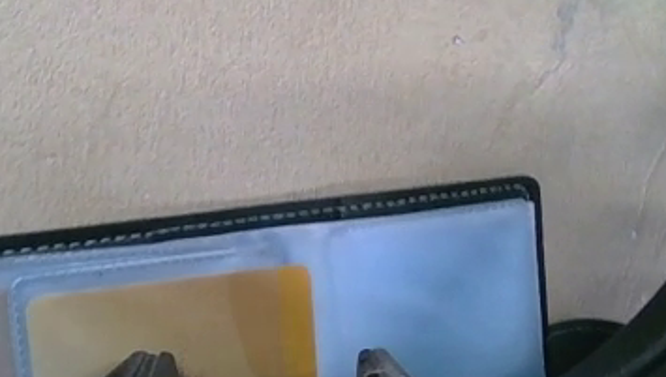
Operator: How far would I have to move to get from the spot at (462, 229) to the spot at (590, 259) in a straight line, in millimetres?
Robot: 56 millimetres
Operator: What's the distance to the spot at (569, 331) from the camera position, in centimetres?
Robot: 20.3 centimetres
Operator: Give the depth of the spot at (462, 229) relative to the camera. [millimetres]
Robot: 187 millimetres
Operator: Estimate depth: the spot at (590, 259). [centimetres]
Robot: 22.4 centimetres
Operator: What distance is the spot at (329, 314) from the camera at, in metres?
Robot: 0.172 metres
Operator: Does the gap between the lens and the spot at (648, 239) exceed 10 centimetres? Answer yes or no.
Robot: yes
